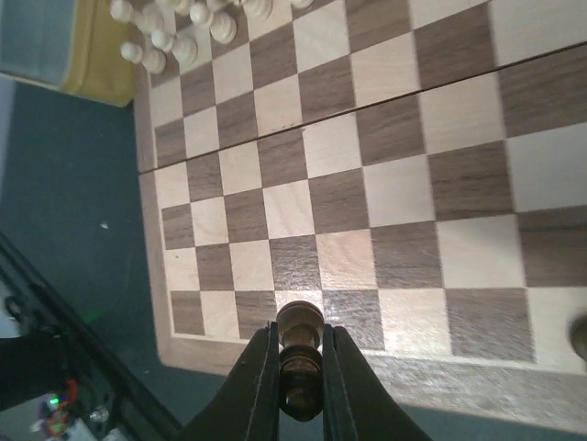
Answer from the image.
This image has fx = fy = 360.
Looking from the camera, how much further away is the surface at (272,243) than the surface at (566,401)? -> 7.1 centimetres
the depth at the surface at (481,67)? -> 14.6 centimetres
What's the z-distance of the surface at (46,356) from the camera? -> 34.6 centimetres
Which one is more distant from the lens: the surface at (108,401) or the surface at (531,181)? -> the surface at (108,401)
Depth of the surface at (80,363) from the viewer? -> 35.3 centimetres
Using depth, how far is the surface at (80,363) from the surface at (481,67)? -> 40.8 centimetres
